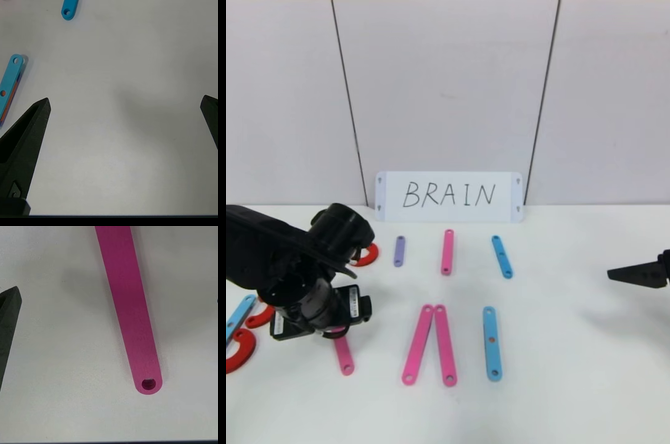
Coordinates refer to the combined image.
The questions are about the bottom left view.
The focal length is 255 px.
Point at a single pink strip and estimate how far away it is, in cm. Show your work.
Location: (125, 286)
Edges: (111, 291), (142, 284)
Span in pixels = sqrt((142 - 111)^2 + (291 - 284)^2) = 32 px
Actual span: about 1.8 cm
Depth = focal length * actual span / span in pixels = 255 * 1.8 / 32 = 14.3 cm
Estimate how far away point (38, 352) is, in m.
0.161
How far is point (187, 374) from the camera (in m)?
0.165
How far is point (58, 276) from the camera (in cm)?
14.6
